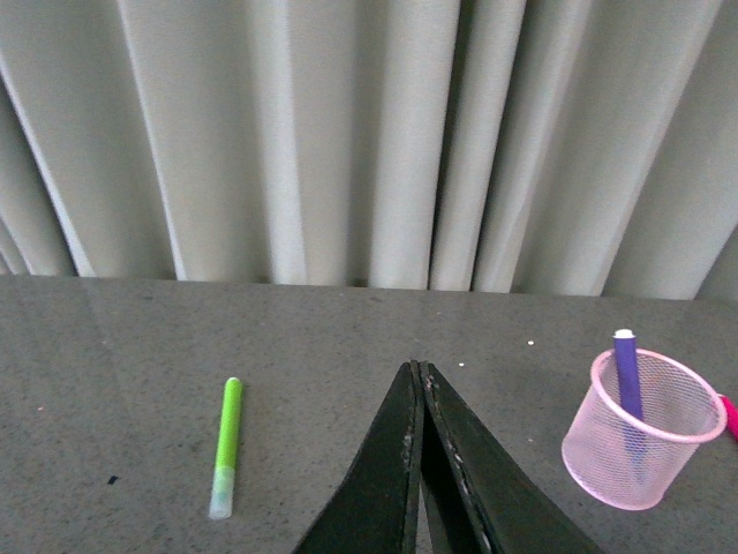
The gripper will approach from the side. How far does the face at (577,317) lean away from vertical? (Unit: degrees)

90 degrees.

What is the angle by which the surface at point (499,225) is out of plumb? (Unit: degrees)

4 degrees.

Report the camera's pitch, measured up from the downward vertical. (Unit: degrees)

59 degrees.

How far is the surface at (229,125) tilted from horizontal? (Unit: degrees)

85 degrees.

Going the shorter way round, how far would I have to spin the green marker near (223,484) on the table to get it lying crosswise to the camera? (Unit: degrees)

81 degrees.

